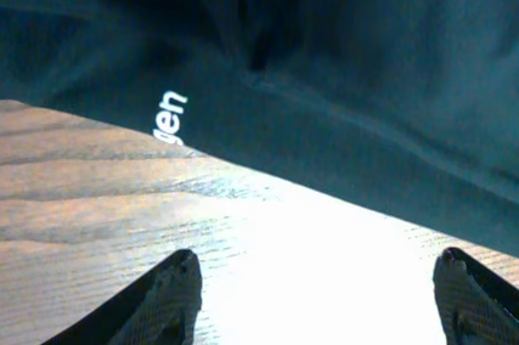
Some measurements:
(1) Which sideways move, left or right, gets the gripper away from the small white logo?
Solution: right
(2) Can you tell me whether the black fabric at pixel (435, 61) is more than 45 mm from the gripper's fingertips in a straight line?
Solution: Yes
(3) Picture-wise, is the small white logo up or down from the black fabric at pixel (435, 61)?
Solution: down
